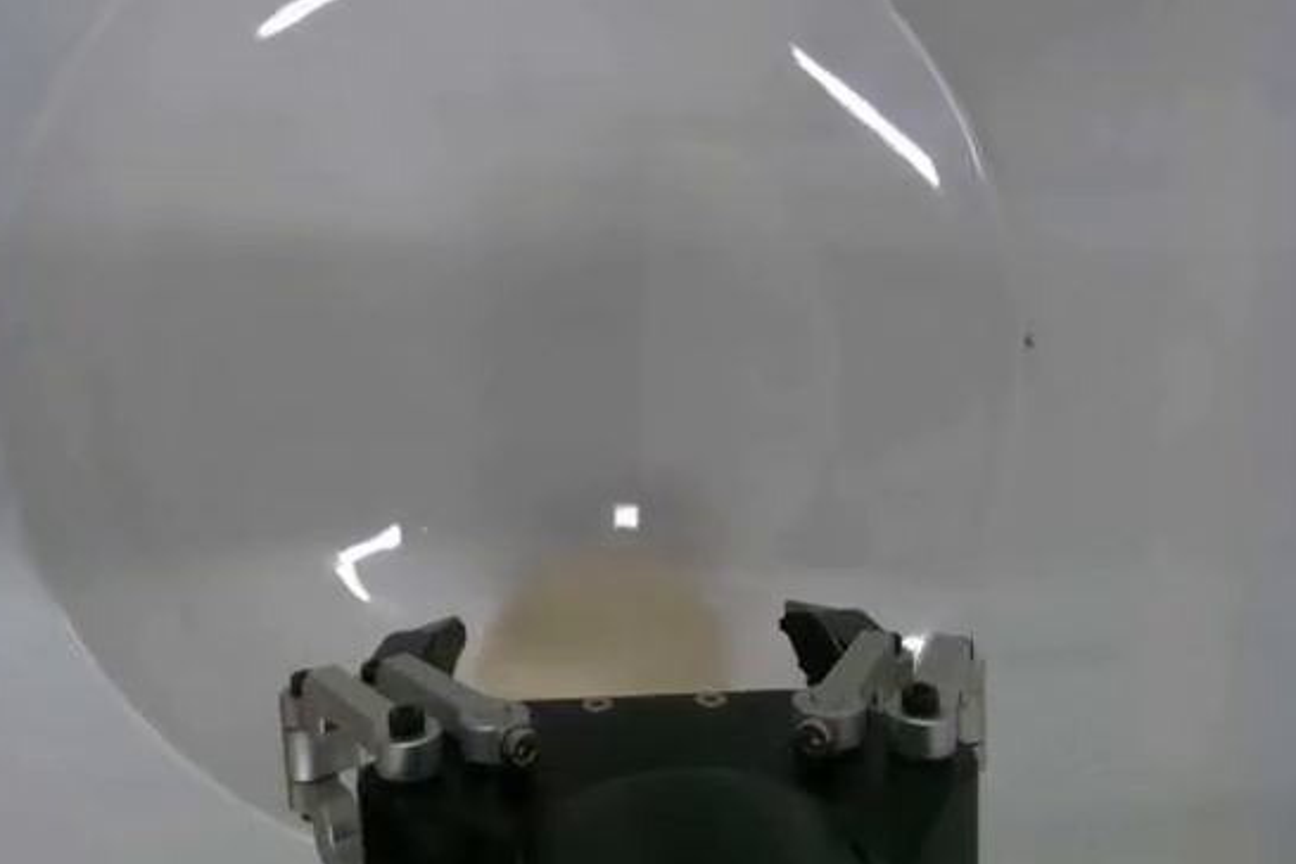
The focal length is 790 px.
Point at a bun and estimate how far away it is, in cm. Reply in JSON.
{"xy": [615, 618], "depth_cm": 26.4}
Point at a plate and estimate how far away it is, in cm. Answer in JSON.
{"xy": [483, 305], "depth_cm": 25.0}
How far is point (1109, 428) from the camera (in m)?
0.294
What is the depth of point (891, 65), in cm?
25.8
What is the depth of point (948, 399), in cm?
27.6
